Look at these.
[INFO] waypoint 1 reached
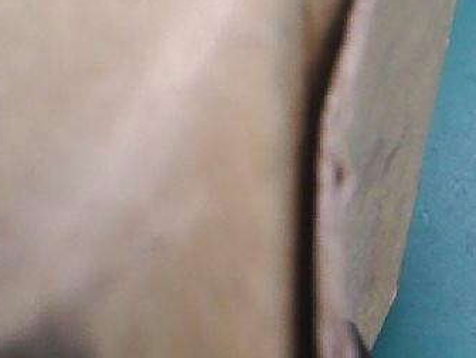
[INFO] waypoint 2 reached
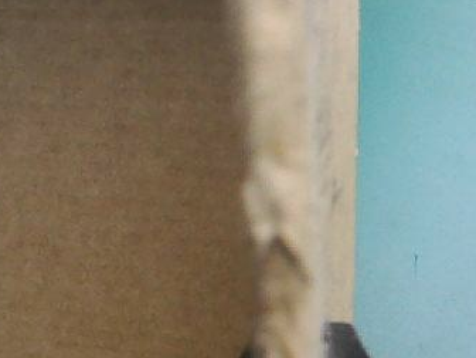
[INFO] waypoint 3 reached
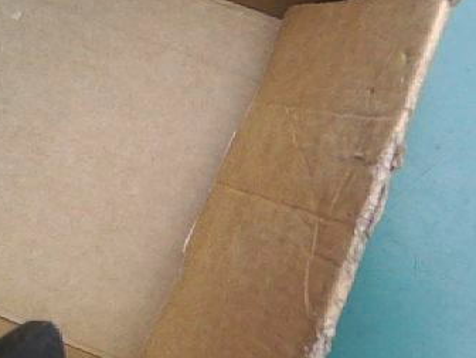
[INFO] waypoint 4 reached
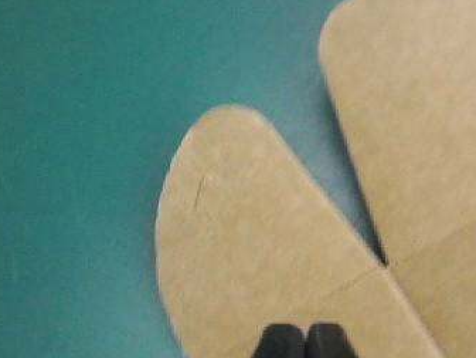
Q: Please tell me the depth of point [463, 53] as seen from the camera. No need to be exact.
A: Depth: 290 mm.
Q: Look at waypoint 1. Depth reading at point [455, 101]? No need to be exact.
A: 265 mm or so.
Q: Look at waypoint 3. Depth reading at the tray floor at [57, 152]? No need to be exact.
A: Looks like 326 mm.
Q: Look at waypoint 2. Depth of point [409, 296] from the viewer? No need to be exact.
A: Estimated at 427 mm.
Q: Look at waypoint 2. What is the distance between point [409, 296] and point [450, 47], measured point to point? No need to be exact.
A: Around 188 mm.
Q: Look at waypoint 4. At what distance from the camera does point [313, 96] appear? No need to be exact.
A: Close to 318 mm.
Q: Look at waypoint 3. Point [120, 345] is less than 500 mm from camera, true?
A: Yes
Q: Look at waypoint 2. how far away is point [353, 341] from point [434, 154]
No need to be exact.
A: About 375 mm, straight-line.
